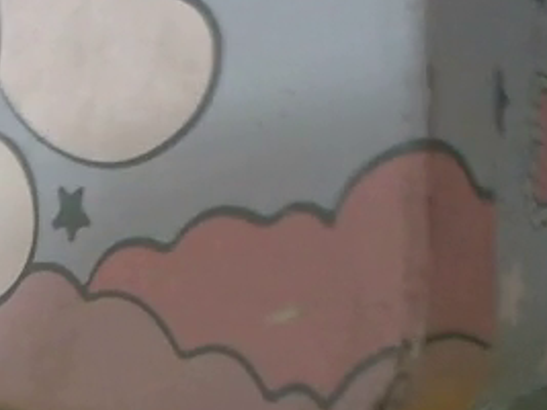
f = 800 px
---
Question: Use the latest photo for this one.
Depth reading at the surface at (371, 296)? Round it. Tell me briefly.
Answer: 0.07 meters, roughly.

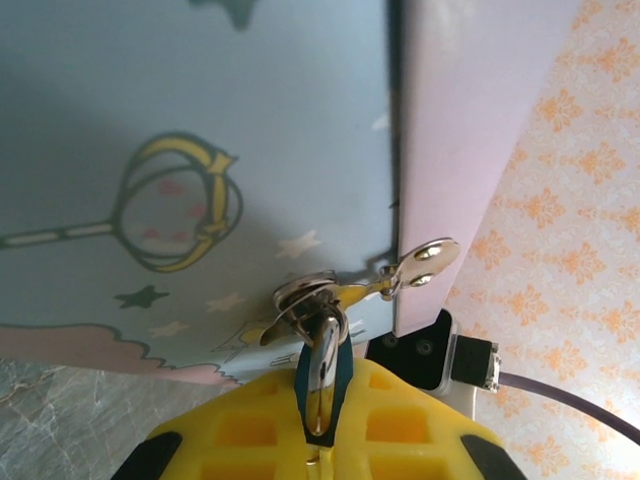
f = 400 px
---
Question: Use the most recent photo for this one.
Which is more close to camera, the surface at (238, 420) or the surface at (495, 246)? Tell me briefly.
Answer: Looks like the surface at (238, 420).

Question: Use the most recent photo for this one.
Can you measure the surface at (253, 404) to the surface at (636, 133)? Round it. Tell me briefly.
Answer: Roughly 0.68 meters in a straight line.

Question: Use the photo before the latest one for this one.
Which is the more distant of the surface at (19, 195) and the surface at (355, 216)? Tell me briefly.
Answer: My answer is the surface at (19, 195).

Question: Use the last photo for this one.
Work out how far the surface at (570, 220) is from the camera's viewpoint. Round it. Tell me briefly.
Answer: Roughly 0.57 meters from the viewpoint.

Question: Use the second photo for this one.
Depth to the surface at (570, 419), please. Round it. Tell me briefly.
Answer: 0.57 meters or so.

